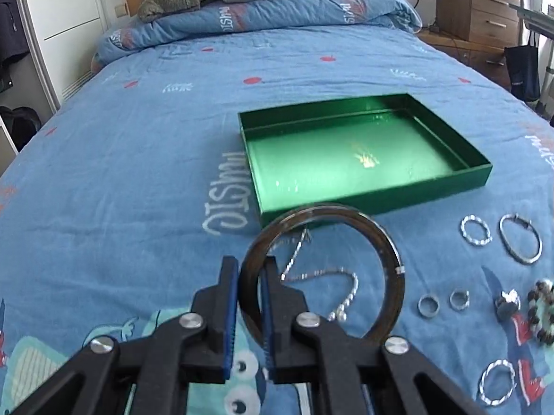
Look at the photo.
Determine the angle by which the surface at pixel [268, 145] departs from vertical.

90 deg.

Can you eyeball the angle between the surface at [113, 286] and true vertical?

90 deg.

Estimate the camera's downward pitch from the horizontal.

45 deg.

